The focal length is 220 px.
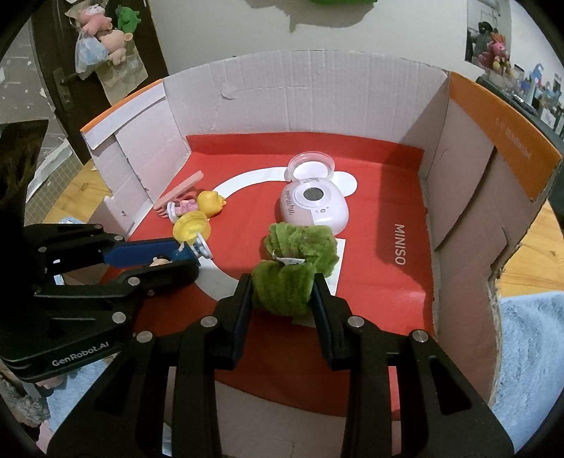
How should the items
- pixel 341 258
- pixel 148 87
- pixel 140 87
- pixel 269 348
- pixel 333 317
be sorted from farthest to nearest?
pixel 140 87
pixel 148 87
pixel 341 258
pixel 269 348
pixel 333 317

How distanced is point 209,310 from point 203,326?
5.6cm

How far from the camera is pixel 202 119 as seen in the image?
20.7 cm

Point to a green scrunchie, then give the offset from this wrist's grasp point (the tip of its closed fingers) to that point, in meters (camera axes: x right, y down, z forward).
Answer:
[293, 268], offset (0.005, -0.014, -0.020)

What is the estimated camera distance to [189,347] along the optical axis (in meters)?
0.061

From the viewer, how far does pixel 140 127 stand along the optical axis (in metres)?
0.168

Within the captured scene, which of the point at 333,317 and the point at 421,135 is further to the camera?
the point at 421,135

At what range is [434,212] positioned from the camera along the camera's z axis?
0.142 m

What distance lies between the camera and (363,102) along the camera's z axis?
150mm

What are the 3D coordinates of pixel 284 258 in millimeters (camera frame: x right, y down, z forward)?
(2, 18, 115)

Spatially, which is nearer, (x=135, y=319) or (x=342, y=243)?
(x=135, y=319)

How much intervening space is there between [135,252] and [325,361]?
0.452 ft

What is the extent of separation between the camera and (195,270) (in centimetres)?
13.5

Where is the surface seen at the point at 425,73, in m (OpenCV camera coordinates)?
(0.111, -0.116, 0.107)

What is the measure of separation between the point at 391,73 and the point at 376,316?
0.172 meters

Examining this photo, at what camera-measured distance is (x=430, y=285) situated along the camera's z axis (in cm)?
11.1

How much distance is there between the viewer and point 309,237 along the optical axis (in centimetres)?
11.7
